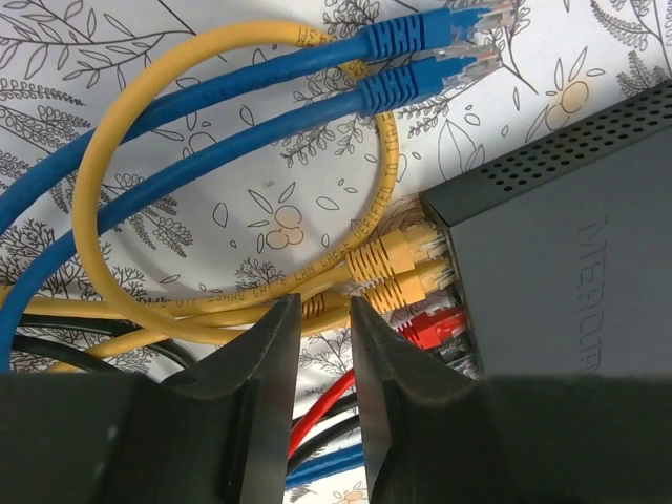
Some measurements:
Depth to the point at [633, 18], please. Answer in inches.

5.1 inches.

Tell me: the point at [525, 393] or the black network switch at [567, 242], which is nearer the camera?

The point at [525, 393].

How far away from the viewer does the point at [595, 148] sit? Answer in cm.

14.7 centimetres.

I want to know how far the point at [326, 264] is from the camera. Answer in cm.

15.6 centimetres.

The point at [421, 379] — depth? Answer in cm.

7.5 centimetres.

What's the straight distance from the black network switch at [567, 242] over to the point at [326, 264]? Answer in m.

0.099 metres.

